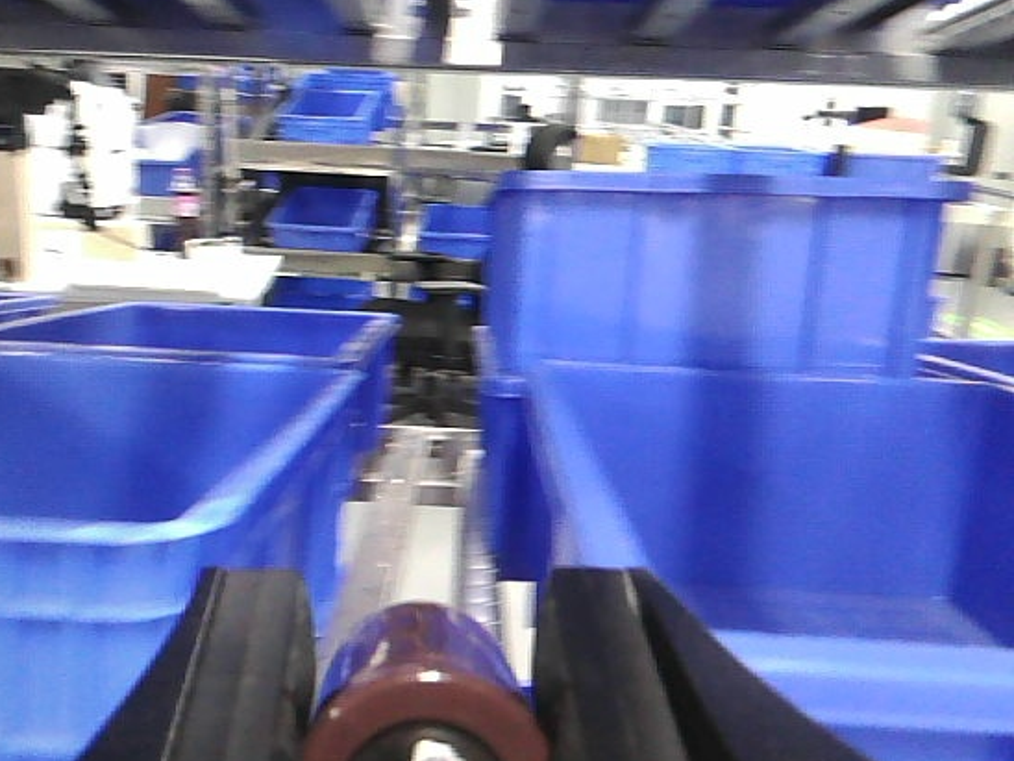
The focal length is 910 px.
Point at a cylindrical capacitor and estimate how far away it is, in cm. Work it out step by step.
Location: (428, 721)
Edges: (311, 730), (539, 730)
Size in the image = 539 − 311 = 228 px
True size ≈ 2.5 cm
Distance = focal length × true size / size in the image = 910 × 2.5 / 228 = 10.0 cm
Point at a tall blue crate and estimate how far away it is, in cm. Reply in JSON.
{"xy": [700, 267], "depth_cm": 70.2}
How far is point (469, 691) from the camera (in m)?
0.099
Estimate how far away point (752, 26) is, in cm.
97.9
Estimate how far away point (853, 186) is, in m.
0.677
